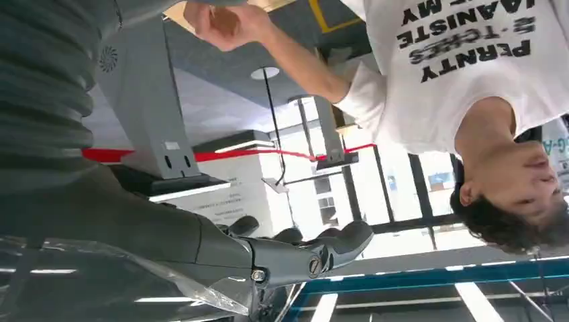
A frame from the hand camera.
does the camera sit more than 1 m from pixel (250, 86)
Yes
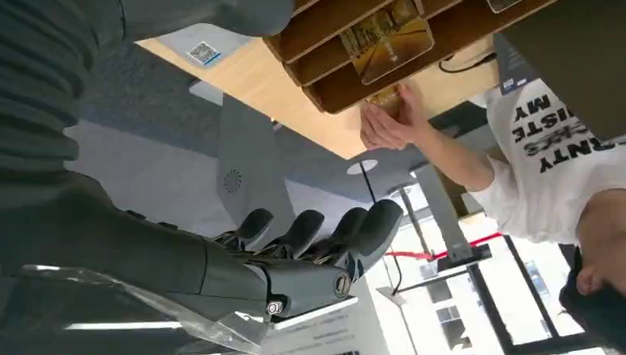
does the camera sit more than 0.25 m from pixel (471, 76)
Yes
